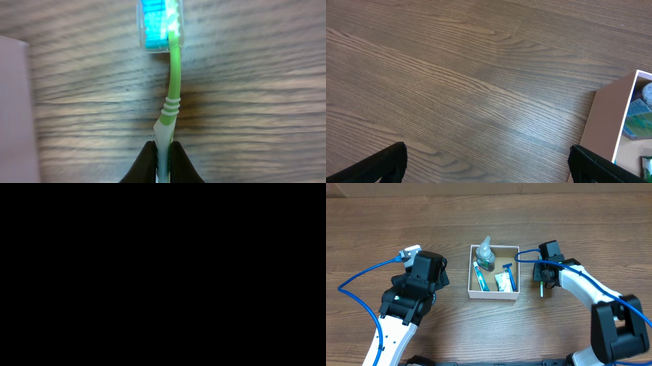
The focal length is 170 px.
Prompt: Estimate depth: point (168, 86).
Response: It's 0.120 m away.

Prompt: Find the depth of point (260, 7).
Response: Roughly 0.113 m.

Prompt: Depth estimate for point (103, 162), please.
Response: The camera is 0.127 m from point (103, 162).

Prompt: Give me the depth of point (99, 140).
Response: Its depth is about 0.126 m.

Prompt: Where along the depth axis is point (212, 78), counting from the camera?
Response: I'd estimate 0.118 m.

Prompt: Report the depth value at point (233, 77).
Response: Looks like 0.117 m.

